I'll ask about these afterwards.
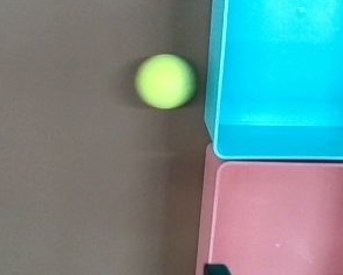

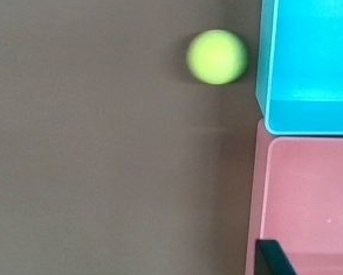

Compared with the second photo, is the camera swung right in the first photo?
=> Yes
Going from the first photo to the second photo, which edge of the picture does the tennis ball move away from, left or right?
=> Left
